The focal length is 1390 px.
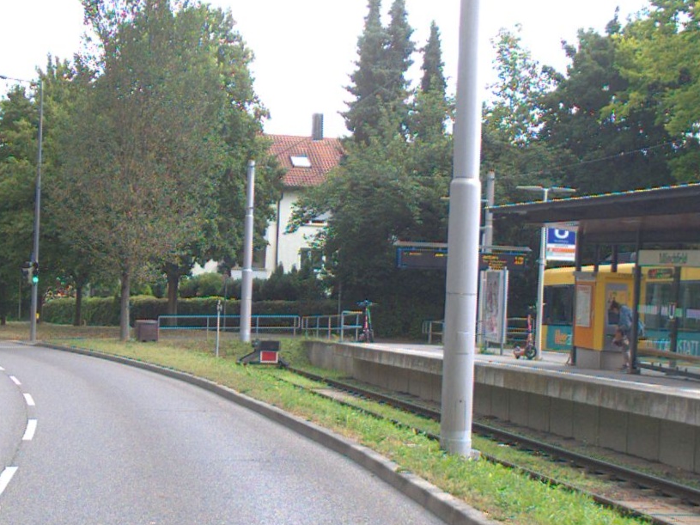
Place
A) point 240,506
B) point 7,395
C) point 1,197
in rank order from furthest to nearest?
point 1,197 > point 7,395 > point 240,506

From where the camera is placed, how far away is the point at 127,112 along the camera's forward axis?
48.6m

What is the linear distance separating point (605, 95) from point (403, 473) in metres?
52.2

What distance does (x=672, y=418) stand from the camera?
19425mm

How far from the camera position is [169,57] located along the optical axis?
47.5 metres

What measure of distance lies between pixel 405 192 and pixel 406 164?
1.12m

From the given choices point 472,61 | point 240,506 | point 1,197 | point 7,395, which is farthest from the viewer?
point 1,197

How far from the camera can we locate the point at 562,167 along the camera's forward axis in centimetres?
6306

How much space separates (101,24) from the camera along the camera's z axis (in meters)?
47.1

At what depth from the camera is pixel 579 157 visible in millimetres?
63329

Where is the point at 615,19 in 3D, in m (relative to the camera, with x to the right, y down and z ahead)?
(11.76, -10.34, 64.20)

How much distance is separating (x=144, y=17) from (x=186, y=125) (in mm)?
4952

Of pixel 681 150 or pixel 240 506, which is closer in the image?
pixel 240 506

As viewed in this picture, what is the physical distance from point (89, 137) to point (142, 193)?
2885mm

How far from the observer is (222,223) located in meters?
58.4

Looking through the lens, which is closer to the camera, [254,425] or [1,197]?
[254,425]

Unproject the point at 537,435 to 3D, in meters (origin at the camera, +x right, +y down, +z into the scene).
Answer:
(3.27, 2.90, 24.88)

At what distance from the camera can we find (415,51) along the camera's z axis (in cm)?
6566

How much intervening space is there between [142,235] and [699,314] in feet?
87.9

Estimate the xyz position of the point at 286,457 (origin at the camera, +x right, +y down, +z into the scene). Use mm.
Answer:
(-681, 1991, 14830)

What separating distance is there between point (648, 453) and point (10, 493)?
1291cm

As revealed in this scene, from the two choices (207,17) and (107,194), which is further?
(107,194)

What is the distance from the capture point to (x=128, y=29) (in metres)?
47.6
